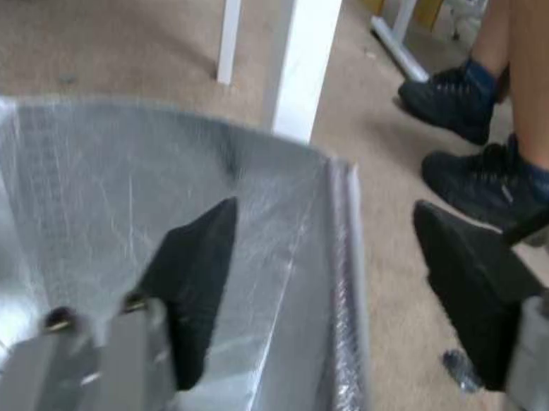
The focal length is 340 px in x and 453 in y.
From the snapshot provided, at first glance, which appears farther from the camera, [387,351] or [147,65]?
[147,65]

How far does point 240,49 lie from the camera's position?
94.5 centimetres

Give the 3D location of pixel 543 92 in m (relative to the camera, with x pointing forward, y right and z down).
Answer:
(0.569, 0.475, -0.150)

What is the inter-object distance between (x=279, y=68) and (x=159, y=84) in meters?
0.57

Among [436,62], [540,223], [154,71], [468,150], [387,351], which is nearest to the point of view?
[540,223]

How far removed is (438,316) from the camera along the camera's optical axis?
49.6cm

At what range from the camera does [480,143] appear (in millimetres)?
980

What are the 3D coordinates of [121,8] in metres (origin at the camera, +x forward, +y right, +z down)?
(0.921, -0.395, -0.385)

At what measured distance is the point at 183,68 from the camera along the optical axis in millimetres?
800

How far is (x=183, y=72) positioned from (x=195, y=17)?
0.29m

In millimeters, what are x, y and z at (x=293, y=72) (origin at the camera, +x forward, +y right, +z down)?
(219, 13, -63)

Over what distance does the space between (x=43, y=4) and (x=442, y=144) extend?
1.02 m

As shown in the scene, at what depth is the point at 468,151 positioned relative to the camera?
939 millimetres

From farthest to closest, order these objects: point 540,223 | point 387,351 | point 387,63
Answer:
point 387,63 → point 387,351 → point 540,223

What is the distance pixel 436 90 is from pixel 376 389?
30.05 inches

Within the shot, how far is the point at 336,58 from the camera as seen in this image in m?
1.08

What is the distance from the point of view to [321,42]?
0.21 meters

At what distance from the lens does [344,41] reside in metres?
1.21

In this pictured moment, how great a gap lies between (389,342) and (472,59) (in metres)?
0.79

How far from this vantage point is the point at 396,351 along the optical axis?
44.1 centimetres

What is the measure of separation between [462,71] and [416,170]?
36.7 cm

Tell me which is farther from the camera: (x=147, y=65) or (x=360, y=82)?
(x=360, y=82)

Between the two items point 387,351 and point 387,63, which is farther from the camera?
point 387,63
